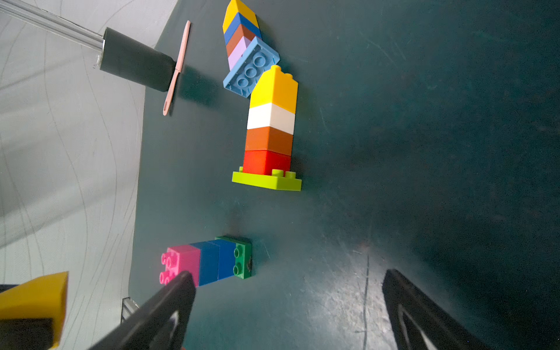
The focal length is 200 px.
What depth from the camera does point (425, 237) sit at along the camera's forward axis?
0.113m

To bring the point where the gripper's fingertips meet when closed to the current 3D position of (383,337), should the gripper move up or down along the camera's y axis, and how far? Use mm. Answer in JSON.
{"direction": "down", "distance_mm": 45}

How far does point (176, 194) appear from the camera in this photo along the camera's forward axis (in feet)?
1.219

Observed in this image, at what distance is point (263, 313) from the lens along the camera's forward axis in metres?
0.190

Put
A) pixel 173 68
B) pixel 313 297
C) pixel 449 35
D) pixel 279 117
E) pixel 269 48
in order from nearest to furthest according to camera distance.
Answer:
1. pixel 449 35
2. pixel 313 297
3. pixel 279 117
4. pixel 269 48
5. pixel 173 68

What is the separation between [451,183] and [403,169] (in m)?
0.025

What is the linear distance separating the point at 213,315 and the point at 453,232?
26.2cm

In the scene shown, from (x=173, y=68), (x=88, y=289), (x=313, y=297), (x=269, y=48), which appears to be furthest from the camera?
(x=88, y=289)

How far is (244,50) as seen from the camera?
0.685 ft

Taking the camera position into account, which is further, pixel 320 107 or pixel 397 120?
pixel 320 107

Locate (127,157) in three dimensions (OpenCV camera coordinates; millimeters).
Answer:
(-511, -46, 642)

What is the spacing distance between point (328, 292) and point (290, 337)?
0.056m

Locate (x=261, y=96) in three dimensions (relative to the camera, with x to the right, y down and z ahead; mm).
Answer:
(-20, -66, 182)

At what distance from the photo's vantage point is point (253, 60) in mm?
210

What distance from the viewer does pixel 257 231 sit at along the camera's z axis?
208 mm

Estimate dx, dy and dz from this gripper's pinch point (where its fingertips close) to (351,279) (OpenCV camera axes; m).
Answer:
(0.047, 0.020, 0.043)

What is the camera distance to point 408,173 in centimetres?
12.3

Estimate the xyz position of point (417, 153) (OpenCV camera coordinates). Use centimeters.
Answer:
(8.3, -1.1, 12.1)

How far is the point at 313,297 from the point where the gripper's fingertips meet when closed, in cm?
7.8

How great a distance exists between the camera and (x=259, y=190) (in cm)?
21.4

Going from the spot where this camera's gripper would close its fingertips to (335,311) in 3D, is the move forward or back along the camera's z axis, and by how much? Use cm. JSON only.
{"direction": "forward", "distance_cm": 4.8}

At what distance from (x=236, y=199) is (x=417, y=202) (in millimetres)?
185

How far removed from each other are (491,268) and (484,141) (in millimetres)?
59

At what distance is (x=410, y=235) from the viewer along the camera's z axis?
0.387ft

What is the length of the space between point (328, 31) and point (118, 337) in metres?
0.224

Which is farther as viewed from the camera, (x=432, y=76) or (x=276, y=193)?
(x=276, y=193)

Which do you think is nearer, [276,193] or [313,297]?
[313,297]
